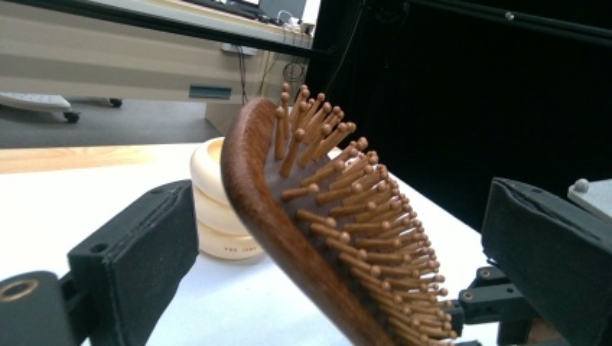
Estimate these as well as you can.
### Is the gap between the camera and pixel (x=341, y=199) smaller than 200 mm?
Yep

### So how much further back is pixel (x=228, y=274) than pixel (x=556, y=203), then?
229 mm

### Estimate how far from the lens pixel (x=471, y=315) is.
185 mm

